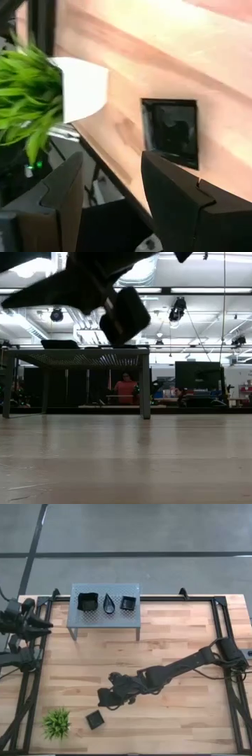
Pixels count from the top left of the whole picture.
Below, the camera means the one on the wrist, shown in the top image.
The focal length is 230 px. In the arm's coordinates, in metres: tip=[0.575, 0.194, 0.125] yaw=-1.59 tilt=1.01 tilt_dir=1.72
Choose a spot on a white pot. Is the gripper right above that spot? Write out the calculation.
White pot: at (83, 88)
Where the gripper would land: (248, 108)
Error right in the image ≈ -0.155 m
Error up in the image ≈ -0.023 m (as if seen from straight overhead; perspective puts the point's pixel above the landing spot)
Image right, in the arm's axes = (cos(yaw), sin(yaw)) = (cos(-1.59), sin(-1.59)) = (-0.019, -1.000)
Image up, in the arm's axes = (-sin(yaw), cos(yaw)) = (1.000, -0.019)
Move = error right × image right + error up × image up = -0.155 × (-0.019, -1.000) + (-0.023) × (1.000, -0.019) = (-0.020, 0.155) m
Goal = tip + move = (0.575, 0.194) + (-0.020, 0.155) = (0.555, 0.349) m
Distance to move = √((-0.020)² + 0.155²) = 0.156 m
Lined up (within 0.02 m)? 0.156 ≥ 0.02, so no
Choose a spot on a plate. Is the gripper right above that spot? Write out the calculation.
Plate: at (171, 133)
Where the gripper would land: (248, 108)
Error right in the image ≈ -0.050 m
Error up in the image ≈ -0.042 m
Image right, in the arm's axes = (cos(yaw), sin(yaw)) = (cos(-1.59), sin(-1.59)) = (-0.019, -1.000)
Image up, in the arm's axes = (-sin(yaw), cos(yaw)) = (1.000, -0.019)
Move = error right × image right + error up × image up = -0.050 × (-0.019, -1.000) + (-0.042) × (1.000, -0.019) = (-0.041, 0.051) m
Goal = tip + move = (0.575, 0.194) + (-0.041, 0.051) = (0.534, 0.245) m
Distance to move = √((-0.041)² + 0.051²) = 0.065 m
Lined up (within 0.02 m)? 0.065 ≥ 0.02, so no
